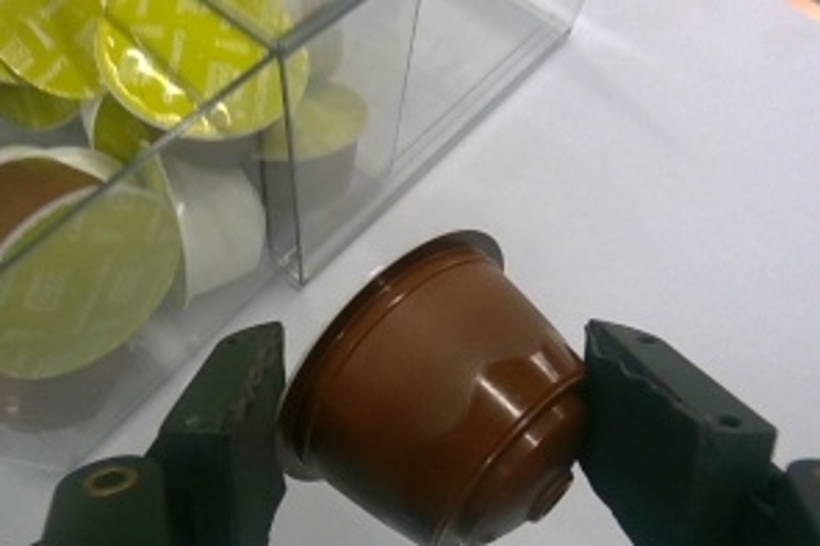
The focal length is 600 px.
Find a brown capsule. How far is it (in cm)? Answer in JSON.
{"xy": [433, 408], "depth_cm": 8.4}
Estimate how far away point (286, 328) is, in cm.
21.9
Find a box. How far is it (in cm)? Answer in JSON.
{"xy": [70, 181], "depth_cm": 13.0}
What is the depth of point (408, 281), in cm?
8.9
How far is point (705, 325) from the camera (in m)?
0.234
